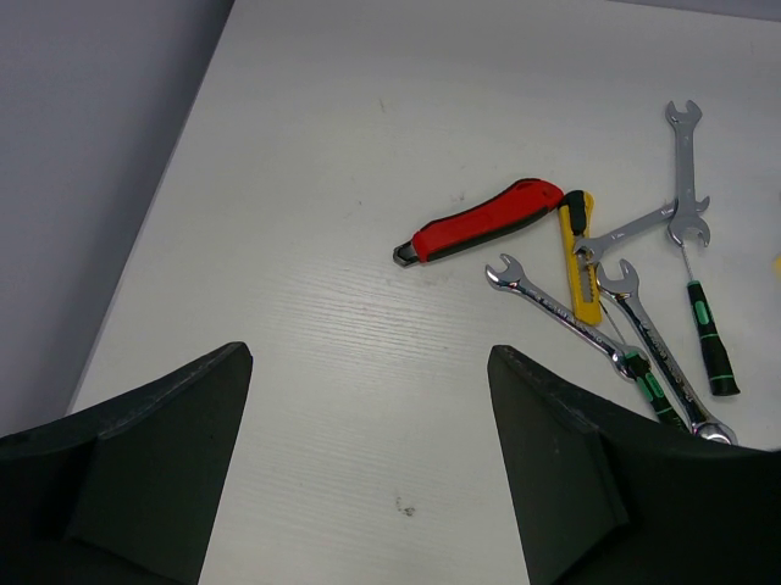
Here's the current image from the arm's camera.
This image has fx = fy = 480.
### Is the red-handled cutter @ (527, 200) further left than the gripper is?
No

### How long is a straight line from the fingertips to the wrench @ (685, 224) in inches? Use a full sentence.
Distance from the claw tips to the wrench @ (685, 224) is estimated at 15.5in.

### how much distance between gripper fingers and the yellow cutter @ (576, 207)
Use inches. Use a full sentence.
Measured at the fingertips, my distance to the yellow cutter @ (576, 207) is 13.5in.

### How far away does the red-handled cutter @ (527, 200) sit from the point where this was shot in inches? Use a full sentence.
The distance between the camera and the red-handled cutter @ (527, 200) comes out to 16.5in.

